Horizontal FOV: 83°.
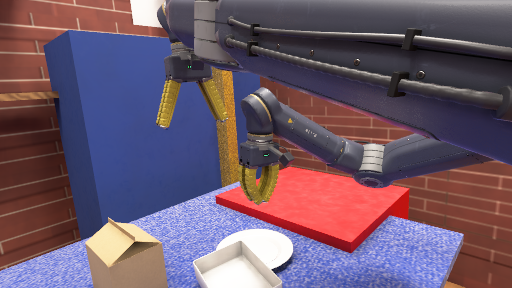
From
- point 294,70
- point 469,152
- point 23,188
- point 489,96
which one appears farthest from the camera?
point 23,188

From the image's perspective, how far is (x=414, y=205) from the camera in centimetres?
192.7

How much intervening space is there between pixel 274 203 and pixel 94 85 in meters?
0.99

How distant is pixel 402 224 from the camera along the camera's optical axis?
3.627 ft

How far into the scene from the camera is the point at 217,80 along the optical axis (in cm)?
179.5

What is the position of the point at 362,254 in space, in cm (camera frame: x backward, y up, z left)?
(-93.1, -35.7, -34.4)

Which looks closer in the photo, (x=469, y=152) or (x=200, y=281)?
(x=469, y=152)

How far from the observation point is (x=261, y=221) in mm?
1200

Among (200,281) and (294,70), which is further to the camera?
(200,281)

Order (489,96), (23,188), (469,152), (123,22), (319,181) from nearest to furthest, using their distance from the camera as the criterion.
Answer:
1. (489,96)
2. (469,152)
3. (319,181)
4. (23,188)
5. (123,22)

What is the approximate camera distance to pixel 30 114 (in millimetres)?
1697

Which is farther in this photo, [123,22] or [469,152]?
[123,22]

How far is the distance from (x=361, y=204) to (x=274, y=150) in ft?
2.32

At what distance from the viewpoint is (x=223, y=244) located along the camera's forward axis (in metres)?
1.01

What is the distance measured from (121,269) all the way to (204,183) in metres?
1.15

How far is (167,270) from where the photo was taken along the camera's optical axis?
0.91 meters

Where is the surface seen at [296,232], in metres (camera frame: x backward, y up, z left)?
(-1.086, -0.333, -0.153)

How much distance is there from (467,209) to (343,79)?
6.600 feet

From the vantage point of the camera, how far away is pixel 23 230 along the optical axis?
1.72 meters

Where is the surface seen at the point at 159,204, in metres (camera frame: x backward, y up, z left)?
(-1.639, -0.344, 0.548)

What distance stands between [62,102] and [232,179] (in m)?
1.05

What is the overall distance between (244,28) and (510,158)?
194mm

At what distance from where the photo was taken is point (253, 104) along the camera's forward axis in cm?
65.7
